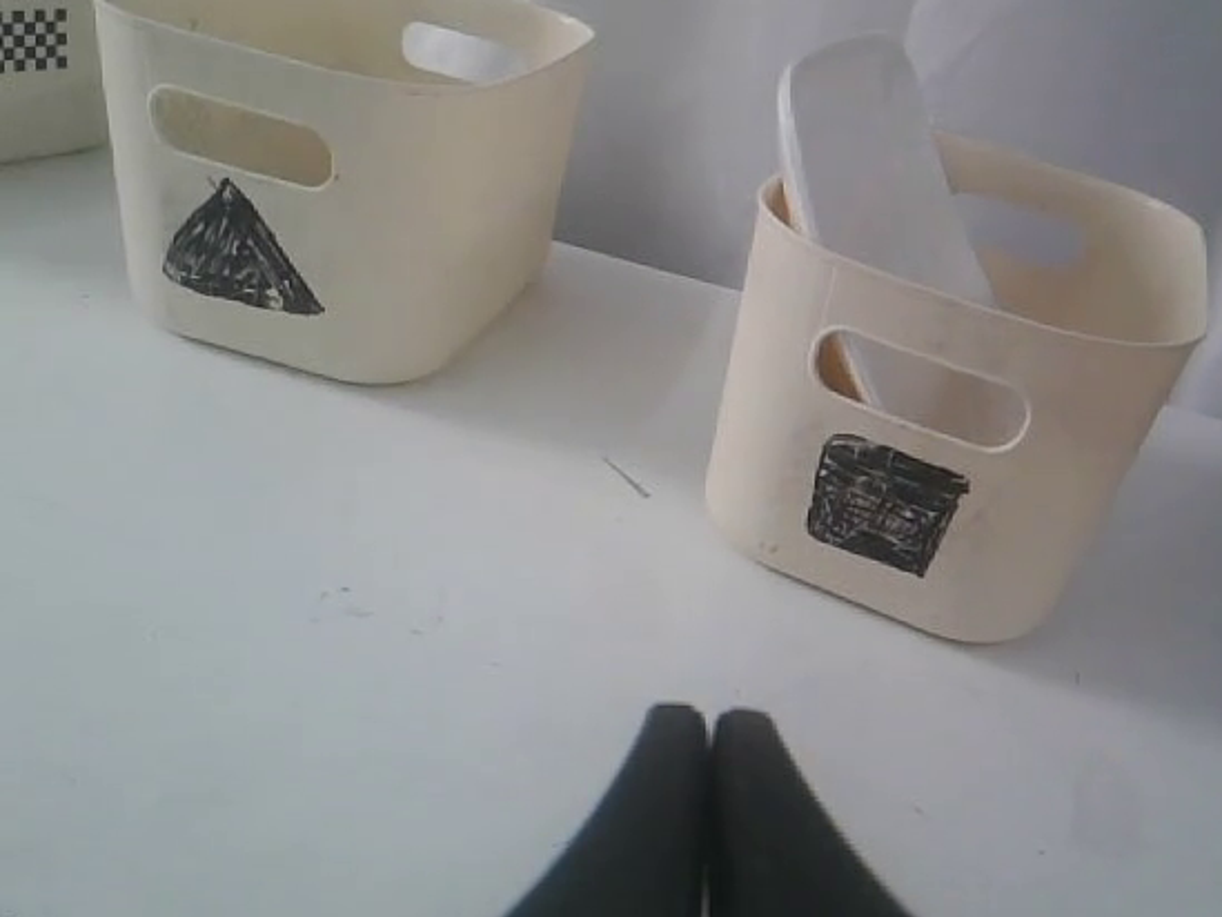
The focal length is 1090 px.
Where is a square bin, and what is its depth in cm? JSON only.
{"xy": [958, 424], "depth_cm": 43.5}
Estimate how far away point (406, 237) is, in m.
0.482
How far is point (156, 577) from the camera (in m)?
0.383
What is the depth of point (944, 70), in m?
0.717
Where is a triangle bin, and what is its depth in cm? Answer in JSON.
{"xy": [334, 176], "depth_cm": 45.7}
